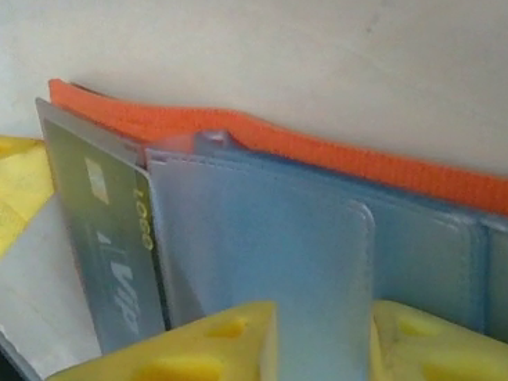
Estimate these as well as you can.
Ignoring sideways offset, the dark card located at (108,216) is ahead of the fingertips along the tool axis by 4.5 centimeters.
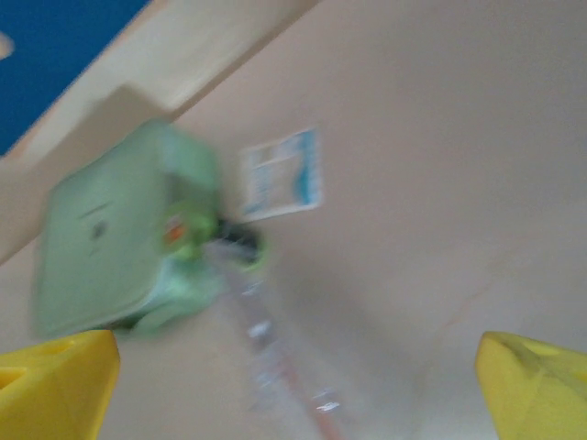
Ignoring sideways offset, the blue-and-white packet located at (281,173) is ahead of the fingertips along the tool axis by 31.3 centimeters.
